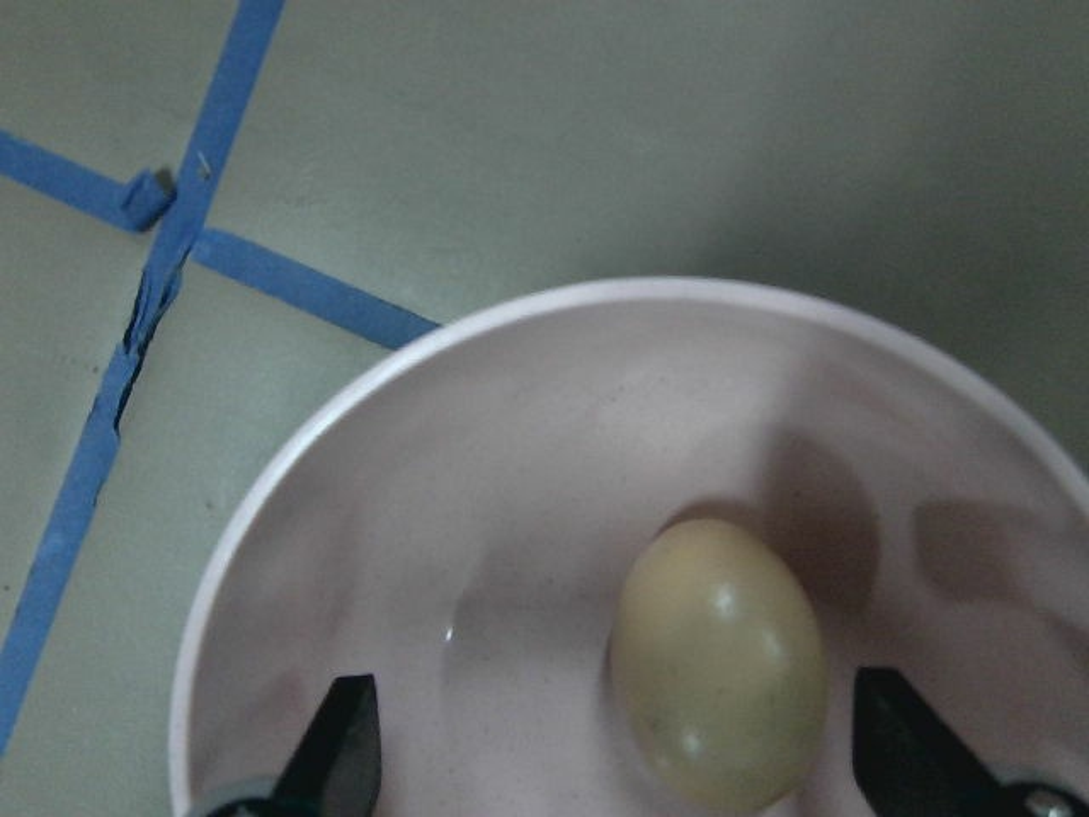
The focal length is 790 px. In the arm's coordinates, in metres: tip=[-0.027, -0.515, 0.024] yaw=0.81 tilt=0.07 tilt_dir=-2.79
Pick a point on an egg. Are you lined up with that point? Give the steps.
Egg: pixel (717, 651)
Spot straight below the gripper: (610, 693)
Error right in the image ≈ 0.019 m
Error up in the image ≈ 0.014 m
Image right, in the arm's axes = (cos(yaw), sin(yaw)) = (cos(0.81), sin(0.81)) = (0.689, 0.724)
Image up, in the arm's axes = (-sin(yaw), cos(yaw)) = (-0.724, 0.689)
Move = error right · image right + error up · image up = 0.019 · (0.689, 0.724) + 0.014 · (-0.724, 0.689) = (0.003, 0.023) m
Goal = tip + move = (-0.027, -0.515) + (0.003, 0.023) = (-0.024, -0.492) m
Distance to move = √(0.003² + 0.023²) = 0.023 m
Lined up (within 0.02 m)? 0.023 ≥ 0.02, so no
